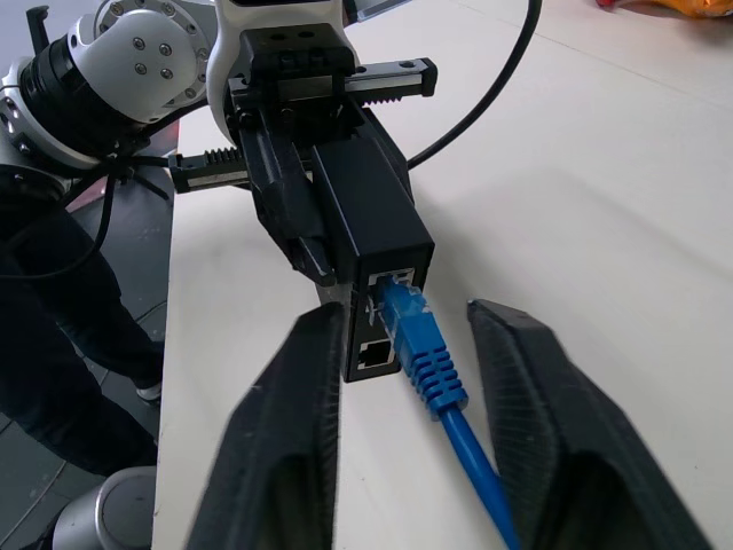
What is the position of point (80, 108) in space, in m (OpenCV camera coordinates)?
(-0.139, -0.083, 0.222)

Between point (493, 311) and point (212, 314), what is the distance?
0.226 metres

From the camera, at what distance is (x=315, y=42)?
0.148m

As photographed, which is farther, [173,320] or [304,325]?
[173,320]

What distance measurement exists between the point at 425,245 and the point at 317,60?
0.077m

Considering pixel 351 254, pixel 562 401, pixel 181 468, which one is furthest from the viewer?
pixel 181 468

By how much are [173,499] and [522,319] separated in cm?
19.7

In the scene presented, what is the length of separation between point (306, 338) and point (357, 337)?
5.0 centimetres

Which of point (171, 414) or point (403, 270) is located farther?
point (171, 414)

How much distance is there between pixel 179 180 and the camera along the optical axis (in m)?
0.220

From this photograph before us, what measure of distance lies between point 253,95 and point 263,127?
0.040ft

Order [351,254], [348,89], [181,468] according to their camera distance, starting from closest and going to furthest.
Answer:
[351,254] < [348,89] < [181,468]

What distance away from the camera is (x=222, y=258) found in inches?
12.24

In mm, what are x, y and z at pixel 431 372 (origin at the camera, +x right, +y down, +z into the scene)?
(16, 22, 102)

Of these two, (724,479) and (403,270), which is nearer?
(403,270)

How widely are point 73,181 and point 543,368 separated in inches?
11.23

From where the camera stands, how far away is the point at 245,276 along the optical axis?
0.961ft

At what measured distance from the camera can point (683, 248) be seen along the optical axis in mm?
224

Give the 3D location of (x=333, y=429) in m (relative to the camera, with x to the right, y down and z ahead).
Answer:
(-0.004, 0.024, 0.069)

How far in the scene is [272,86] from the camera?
0.146m

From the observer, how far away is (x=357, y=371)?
0.141 metres

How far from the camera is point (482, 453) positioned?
0.290 feet

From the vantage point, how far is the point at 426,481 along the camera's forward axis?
182 mm
